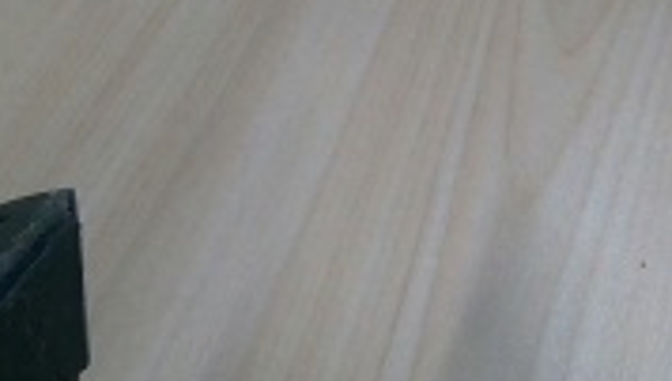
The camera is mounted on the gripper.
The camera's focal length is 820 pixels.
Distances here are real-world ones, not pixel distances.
The Euclidean distance from the spot at (201, 88) to the spot at (296, 296) measures 5 cm.
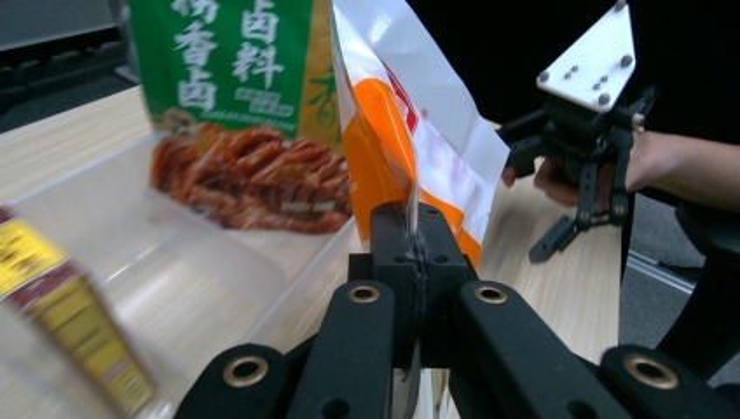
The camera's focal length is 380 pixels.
The Euclidean distance from the spot at (79, 100) to the spot at (632, 107) measures 188 cm.
